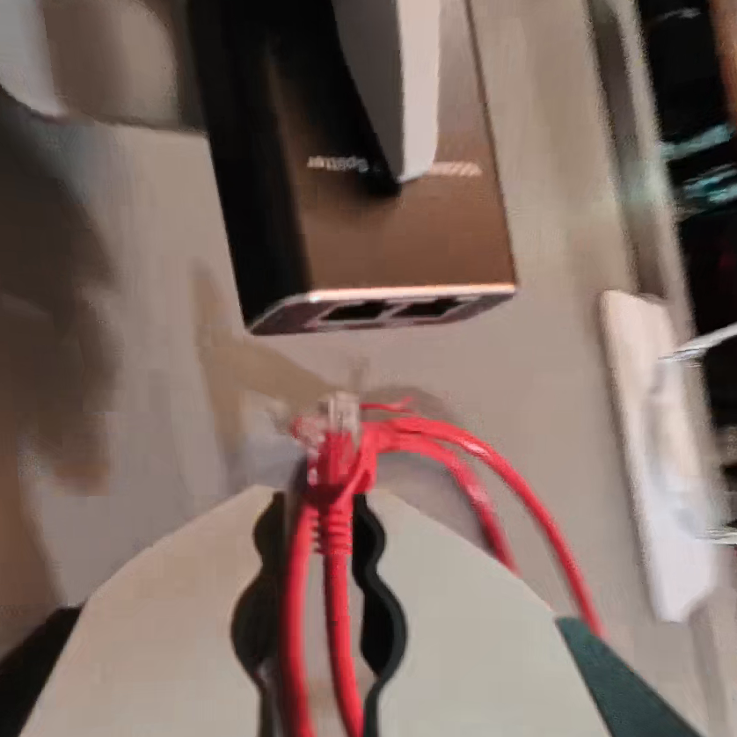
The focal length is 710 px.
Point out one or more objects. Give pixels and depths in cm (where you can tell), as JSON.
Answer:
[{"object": "switch", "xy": [375, 222], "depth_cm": 12.8}, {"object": "red ethernet cord", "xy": [336, 570]}]

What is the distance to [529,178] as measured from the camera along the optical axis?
431mm

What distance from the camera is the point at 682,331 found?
68.9 cm

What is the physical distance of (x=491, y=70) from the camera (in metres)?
0.420

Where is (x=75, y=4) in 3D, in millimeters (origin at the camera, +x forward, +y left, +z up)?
(145, 54, 63)

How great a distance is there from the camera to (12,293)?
150 mm

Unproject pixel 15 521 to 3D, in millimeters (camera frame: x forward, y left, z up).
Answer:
(133, 70, -31)

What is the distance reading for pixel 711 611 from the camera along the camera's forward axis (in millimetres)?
568

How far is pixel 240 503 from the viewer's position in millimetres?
117

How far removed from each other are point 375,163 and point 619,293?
0.423m

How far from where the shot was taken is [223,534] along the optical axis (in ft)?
0.353

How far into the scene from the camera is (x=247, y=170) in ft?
0.408
